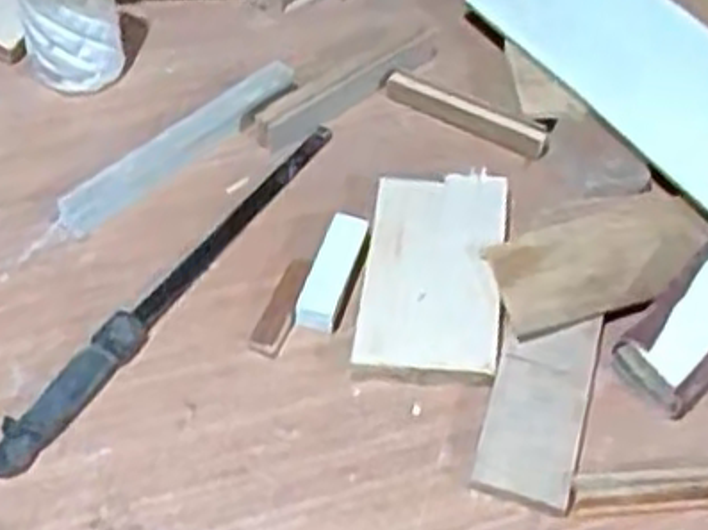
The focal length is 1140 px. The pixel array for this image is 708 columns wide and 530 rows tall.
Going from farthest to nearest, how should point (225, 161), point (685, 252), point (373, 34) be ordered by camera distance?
point (373, 34) > point (225, 161) > point (685, 252)

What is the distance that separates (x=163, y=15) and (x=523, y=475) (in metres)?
0.454

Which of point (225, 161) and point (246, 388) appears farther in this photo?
point (225, 161)

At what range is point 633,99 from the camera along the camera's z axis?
79.4 centimetres

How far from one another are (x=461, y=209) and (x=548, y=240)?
56 millimetres

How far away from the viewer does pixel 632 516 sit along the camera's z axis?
23.35 inches

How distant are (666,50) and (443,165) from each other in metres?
0.177

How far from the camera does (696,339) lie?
2.097 ft

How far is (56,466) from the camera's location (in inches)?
23.89

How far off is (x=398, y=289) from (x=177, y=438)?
15.4 cm

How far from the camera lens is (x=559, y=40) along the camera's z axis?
2.663ft

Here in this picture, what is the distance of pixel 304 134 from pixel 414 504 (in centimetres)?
27.2

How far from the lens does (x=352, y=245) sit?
69.4 centimetres

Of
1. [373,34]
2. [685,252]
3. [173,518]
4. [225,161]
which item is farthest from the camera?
[373,34]

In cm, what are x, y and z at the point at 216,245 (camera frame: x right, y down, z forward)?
(-8.6, -1.2, 71.2)

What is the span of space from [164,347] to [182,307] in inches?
1.21

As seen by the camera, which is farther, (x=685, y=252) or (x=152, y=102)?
(x=152, y=102)

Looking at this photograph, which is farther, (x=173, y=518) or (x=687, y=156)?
(x=687, y=156)

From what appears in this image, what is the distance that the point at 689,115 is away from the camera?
78.1 cm

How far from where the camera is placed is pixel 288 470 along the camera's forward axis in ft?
2.001

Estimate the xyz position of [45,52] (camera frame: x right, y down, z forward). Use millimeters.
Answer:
(-211, -145, 771)

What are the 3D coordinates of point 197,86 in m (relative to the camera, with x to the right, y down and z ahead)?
(-0.111, -0.127, 0.804)

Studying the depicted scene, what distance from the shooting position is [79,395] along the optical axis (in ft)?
2.036
